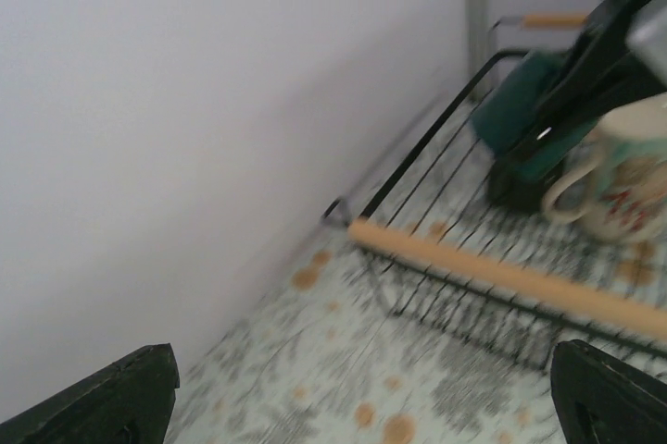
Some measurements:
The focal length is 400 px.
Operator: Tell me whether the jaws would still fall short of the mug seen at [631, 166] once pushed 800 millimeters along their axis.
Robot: No.
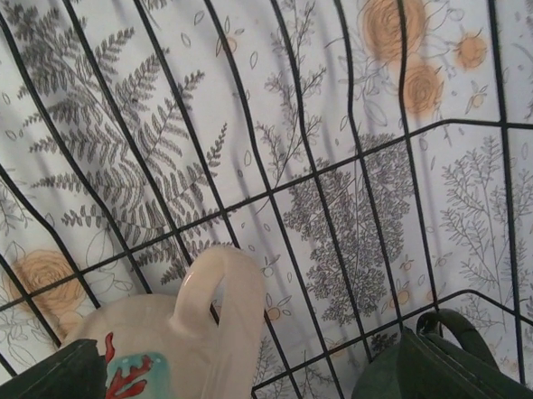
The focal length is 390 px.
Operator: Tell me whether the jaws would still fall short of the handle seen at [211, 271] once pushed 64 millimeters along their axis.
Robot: Yes.
